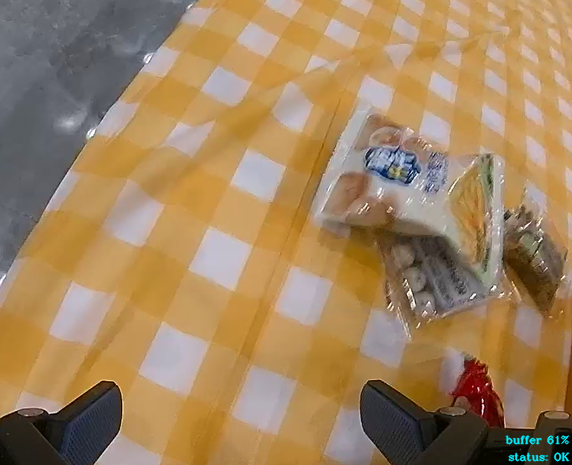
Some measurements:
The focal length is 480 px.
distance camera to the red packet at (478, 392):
0.240 metres
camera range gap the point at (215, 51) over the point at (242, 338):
0.087 metres
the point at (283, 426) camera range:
0.225 metres
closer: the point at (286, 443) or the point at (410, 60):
the point at (286, 443)
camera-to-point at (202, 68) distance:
0.315 metres
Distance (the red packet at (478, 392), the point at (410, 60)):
0.287 metres
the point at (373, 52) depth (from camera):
0.373 metres
